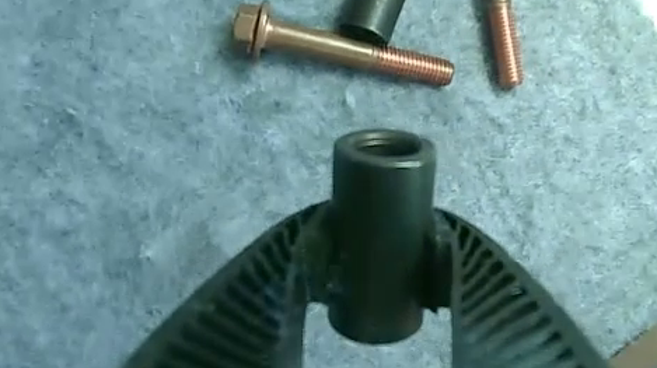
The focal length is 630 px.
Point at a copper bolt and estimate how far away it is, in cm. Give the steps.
Position in the image: (261, 31)
Edges: (234, 25), (439, 57)
Size in the image = sqrt((439 - 234)^2 + (57 - 25)^2) = 207 px
Physical size: about 7.0 cm
Distance = focal length * physical size / size in the image = 630 * 7.0 / 207 = 21.3 cm
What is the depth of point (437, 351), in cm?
22.0
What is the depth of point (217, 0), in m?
0.213
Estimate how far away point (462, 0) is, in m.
0.233
